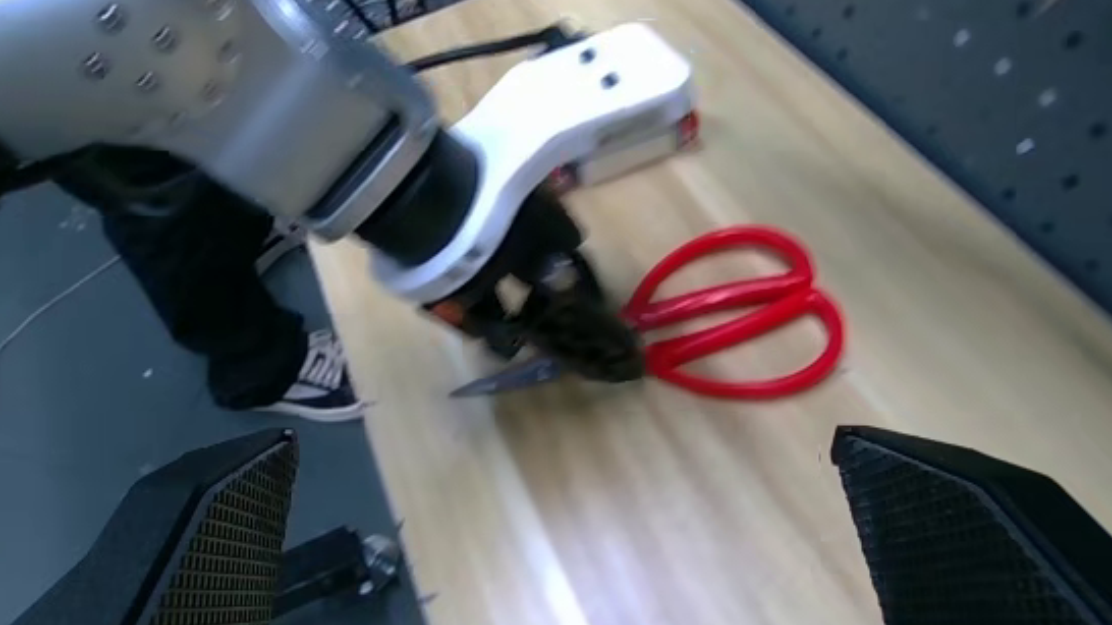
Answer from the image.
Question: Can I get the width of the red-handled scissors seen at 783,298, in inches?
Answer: 3 in

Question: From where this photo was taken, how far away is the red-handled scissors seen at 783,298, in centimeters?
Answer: 33 cm

